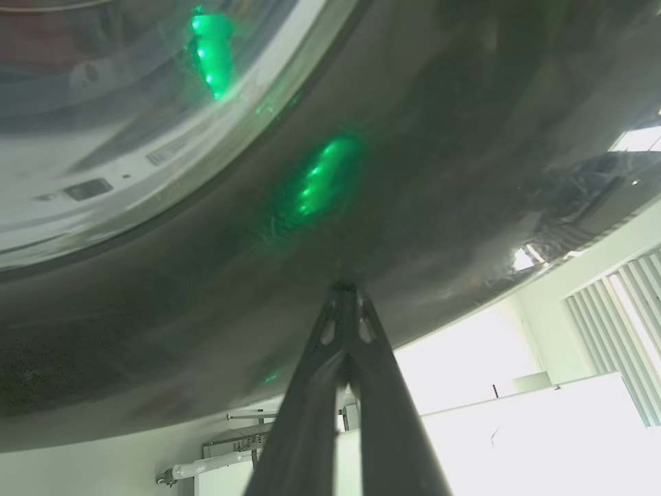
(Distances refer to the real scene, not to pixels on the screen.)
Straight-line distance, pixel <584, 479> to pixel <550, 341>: 148 cm.
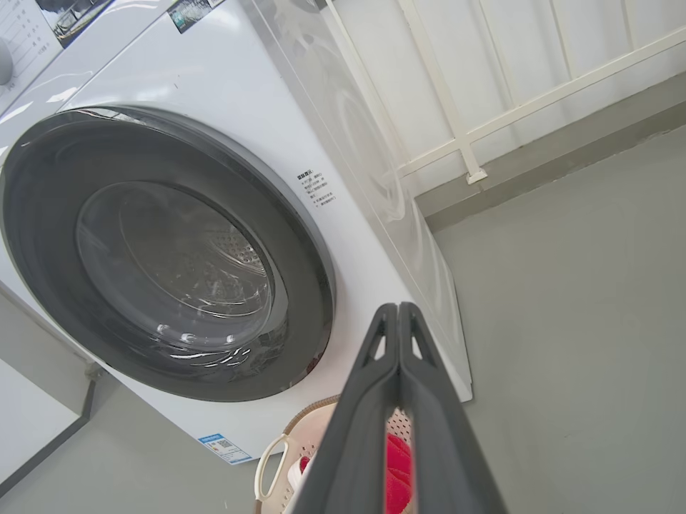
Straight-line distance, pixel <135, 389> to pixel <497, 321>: 77 cm.
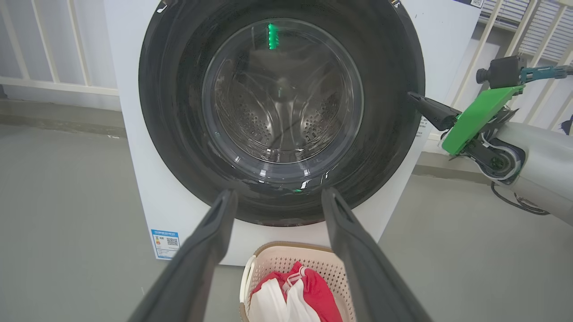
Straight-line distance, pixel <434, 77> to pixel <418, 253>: 66 cm.
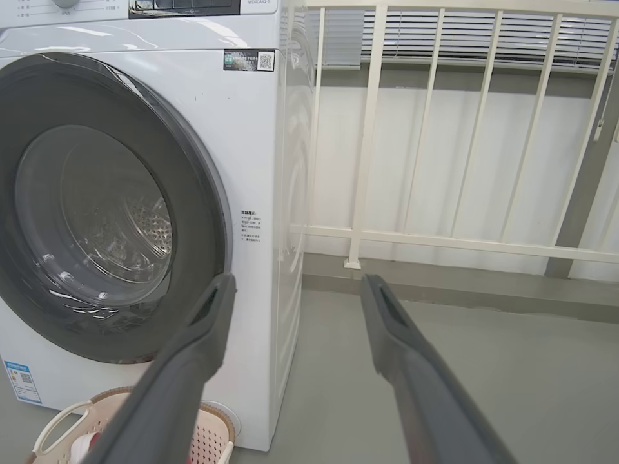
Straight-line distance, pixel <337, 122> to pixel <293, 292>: 87 cm.
